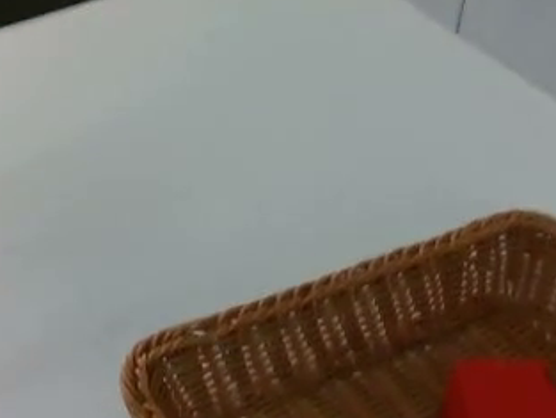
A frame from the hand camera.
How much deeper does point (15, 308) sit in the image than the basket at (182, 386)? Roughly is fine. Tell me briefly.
Roughly 9 cm.
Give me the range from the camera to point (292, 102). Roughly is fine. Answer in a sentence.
The depth is 86 cm.
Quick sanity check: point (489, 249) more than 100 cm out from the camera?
No.
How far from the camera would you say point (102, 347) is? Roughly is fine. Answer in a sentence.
It's roughly 65 cm from the lens.
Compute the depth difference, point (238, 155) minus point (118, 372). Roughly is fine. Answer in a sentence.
It's 17 cm farther away.
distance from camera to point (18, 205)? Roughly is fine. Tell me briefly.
Somewhere near 74 cm.
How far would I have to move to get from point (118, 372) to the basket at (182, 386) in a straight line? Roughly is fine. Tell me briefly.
Close to 7 cm.
